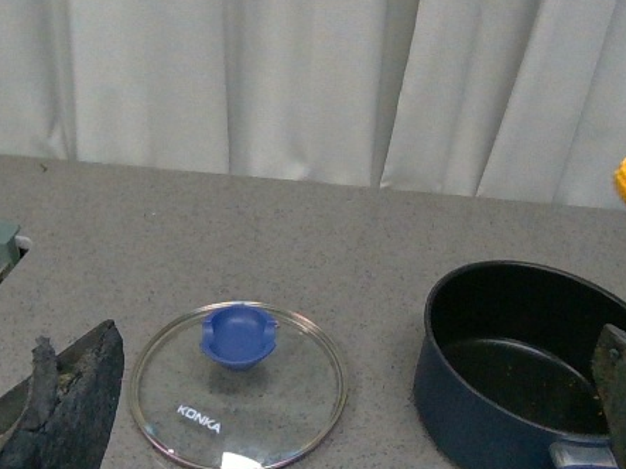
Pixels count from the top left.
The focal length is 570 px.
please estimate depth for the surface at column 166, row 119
That's 70 centimeters.

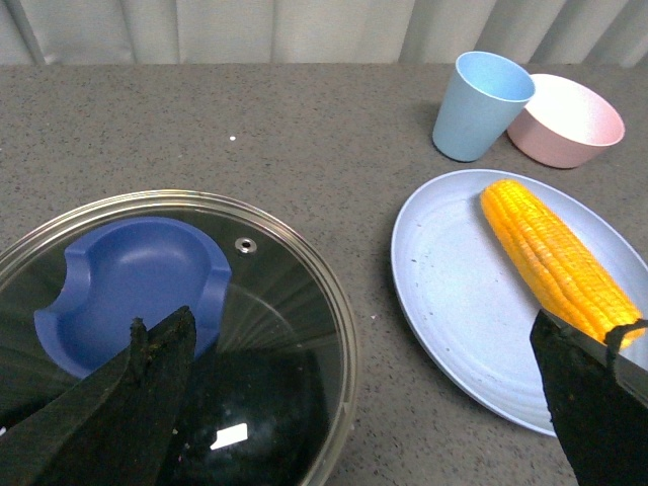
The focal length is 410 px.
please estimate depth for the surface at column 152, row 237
That's 14 centimeters.

